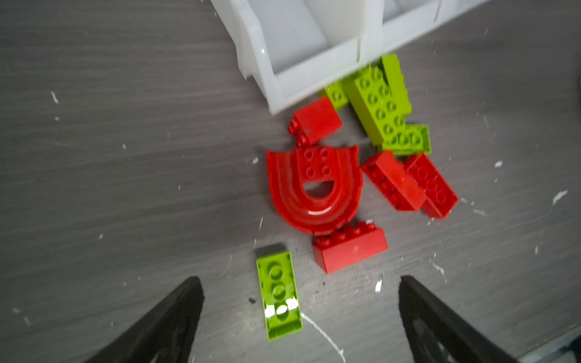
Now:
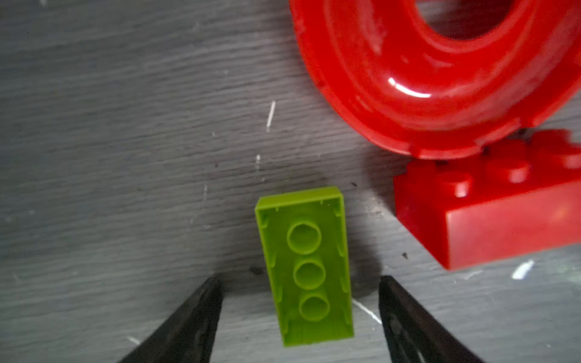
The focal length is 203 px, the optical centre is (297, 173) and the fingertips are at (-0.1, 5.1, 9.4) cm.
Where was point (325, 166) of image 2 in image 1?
[283, 242]
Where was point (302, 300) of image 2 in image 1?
[276, 310]
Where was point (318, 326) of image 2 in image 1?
[285, 327]
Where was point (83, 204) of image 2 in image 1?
[168, 271]
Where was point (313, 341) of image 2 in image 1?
[282, 334]
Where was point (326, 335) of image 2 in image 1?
[289, 329]
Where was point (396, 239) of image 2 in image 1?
[318, 275]
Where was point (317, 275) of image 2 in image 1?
[283, 293]
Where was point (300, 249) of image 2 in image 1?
[275, 279]
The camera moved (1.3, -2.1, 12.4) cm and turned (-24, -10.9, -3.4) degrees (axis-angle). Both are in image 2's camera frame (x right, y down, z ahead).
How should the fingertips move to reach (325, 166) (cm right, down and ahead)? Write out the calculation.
In image 1: (283, 242)
Lens distortion: small, but non-square pixels can throw off triangulation
Depth ~ 8.3 cm
Right of the camera = (x - centre x) * depth / focal length = (325 - 297) * 8.3 / 203 = 1.1 cm
Down from the camera = (y - centre y) * depth / focal length = (166 - 173) * 8.3 / 203 = -0.3 cm
From the fingertips = (right, down, depth) - fingertips = (1.1, -0.3, 8.3) - (-0.1, 5.1, 9.4) = (1.2, -5.4, -1.1) cm
Would the fingertips close on that exact spot? no
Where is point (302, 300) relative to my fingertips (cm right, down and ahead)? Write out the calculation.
In image 1: (276, 310)
Lens distortion: small, but non-square pixels can throw off triangulation
Depth ~ 8.6 cm
Right of the camera ~ 0.2 cm
Down from the camera ~ 5.0 cm
From the fingertips = (right, down, depth) - fingertips = (0.2, 5.0, 8.6) - (-0.1, 5.1, 9.4) = (0.3, -0.1, -0.8) cm
Would the fingertips close on that exact spot? yes
